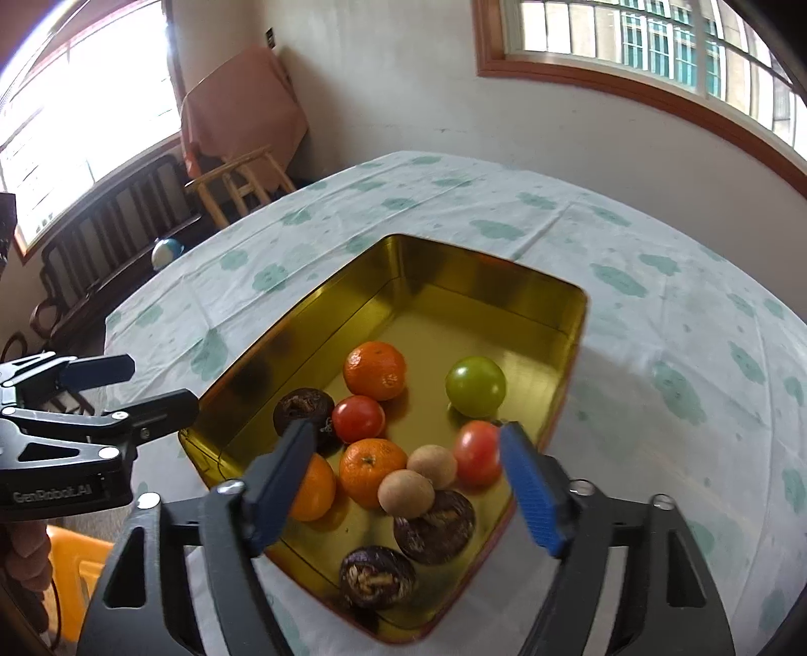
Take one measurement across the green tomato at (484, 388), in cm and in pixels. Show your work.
Actual size: about 3.7 cm
Edge pixels: (445, 388), (507, 388)
Size in the image = 507 - 445 = 62 px
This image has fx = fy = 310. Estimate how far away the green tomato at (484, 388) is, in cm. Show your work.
Depth = focal length * actual size / size in the image = 310 * 3.7 / 62 = 18.5 cm
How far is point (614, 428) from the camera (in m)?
0.169
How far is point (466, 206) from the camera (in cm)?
39.9
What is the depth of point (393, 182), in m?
0.498
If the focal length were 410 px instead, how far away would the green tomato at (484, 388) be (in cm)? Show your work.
Depth = focal length * actual size / size in the image = 410 * 3.7 / 62 = 24.5 cm
